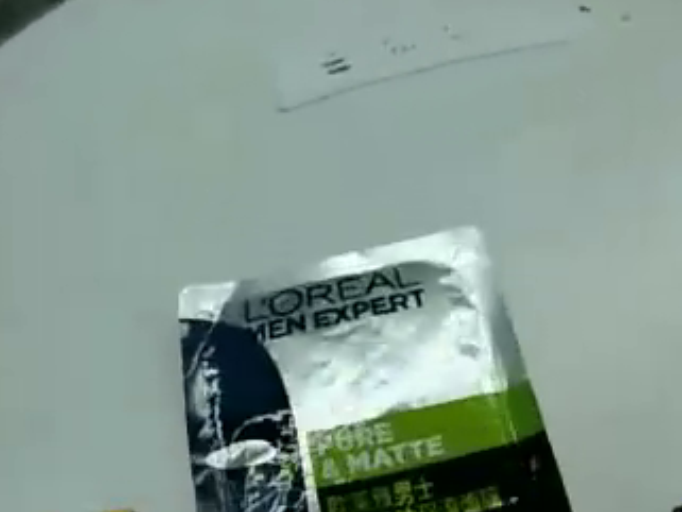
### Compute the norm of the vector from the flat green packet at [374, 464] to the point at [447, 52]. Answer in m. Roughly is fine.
Estimated: 0.23 m.

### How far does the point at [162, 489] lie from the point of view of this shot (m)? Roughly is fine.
I'd say 0.14 m.

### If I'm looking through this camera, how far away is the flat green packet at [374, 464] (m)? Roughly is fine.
That's 0.13 m.

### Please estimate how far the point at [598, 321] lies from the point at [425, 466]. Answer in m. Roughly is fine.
I get 0.08 m.

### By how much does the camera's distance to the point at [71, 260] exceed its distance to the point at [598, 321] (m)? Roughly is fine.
by 0.06 m

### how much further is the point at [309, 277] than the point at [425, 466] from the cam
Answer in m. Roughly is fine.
It's 0.05 m farther away.

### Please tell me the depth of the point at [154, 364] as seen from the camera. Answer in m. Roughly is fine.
The depth is 0.16 m.

